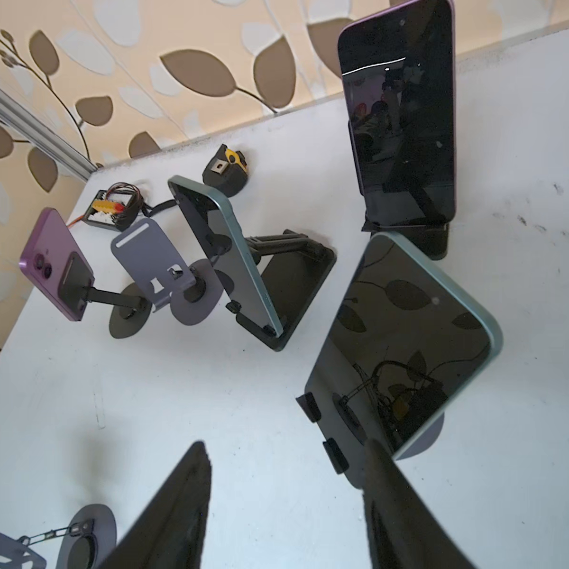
the green-edged phone offset left or right - Right: 5.8cm
measured depth of the green-edged phone - 15.0cm
